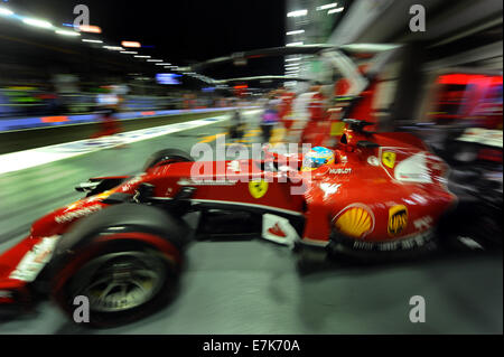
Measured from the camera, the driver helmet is 2.58m away.
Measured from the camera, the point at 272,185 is 1.74m away.
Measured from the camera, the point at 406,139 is 1.91m away.
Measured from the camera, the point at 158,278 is 1.38m away.
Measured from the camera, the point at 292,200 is 1.76m away.
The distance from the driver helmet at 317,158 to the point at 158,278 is 1.70m.
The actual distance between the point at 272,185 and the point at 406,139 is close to 0.95m.
